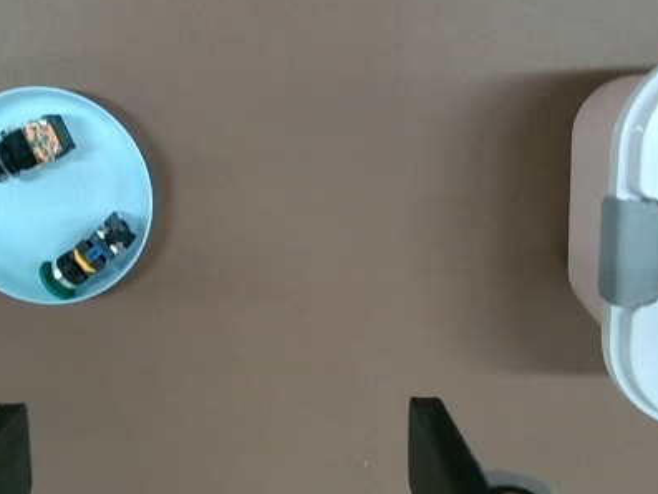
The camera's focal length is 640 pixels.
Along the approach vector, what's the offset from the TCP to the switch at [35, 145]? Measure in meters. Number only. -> 0.361
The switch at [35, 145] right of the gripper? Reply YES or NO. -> NO.
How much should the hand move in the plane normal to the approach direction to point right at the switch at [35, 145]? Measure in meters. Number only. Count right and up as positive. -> (-0.175, 0.051)
